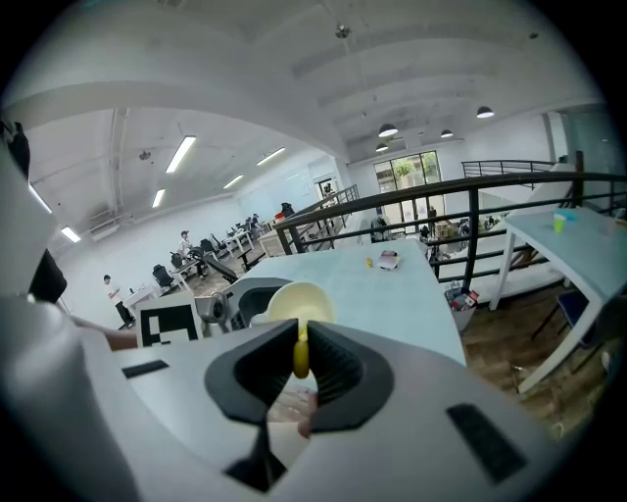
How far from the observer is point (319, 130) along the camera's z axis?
2754mm

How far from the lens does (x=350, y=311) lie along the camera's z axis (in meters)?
0.476

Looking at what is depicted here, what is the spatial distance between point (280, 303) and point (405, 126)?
7.178m

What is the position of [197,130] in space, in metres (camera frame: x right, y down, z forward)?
(-2.366, -2.617, 2.285)

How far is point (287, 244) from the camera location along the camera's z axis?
55.45 inches

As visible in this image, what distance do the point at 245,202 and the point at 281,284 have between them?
252.64 inches

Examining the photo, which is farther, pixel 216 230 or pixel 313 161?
pixel 216 230

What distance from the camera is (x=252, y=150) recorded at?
4361 millimetres

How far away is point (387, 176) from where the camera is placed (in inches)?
208.77

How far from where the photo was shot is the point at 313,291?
0.185 m

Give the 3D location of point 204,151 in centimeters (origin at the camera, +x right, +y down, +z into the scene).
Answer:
(-277.4, -270.9, 316.4)

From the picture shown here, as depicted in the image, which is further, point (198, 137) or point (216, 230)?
point (216, 230)

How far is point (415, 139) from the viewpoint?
4.216 metres

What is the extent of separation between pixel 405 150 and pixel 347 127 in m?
2.629

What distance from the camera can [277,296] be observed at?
179 mm

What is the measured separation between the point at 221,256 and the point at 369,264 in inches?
240.73

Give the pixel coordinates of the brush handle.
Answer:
(302, 354)

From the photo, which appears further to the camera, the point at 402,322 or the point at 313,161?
the point at 313,161

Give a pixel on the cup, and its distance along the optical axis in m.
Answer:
[293,304], 0.182 m
